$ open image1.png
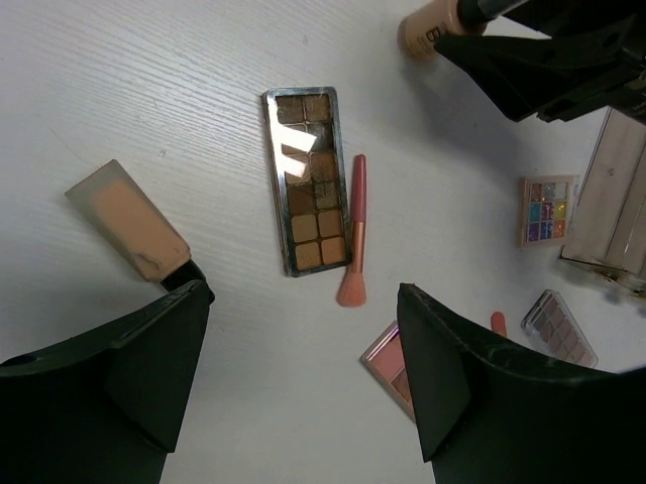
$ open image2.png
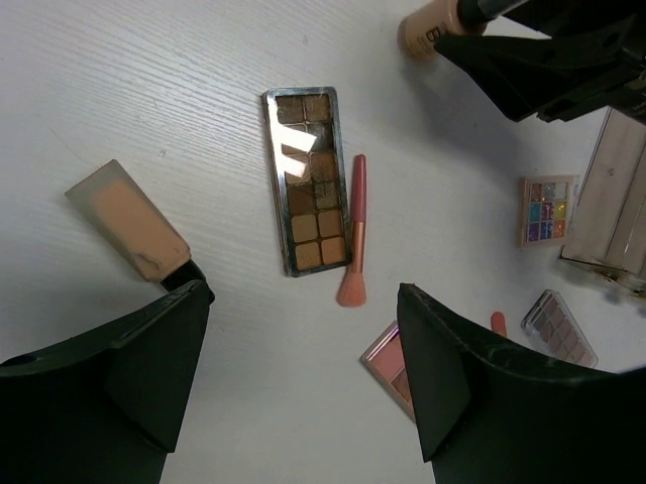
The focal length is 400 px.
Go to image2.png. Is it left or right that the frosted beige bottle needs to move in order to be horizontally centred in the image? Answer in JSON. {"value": "left"}
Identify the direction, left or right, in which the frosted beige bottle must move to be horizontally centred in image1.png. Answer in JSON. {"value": "left"}
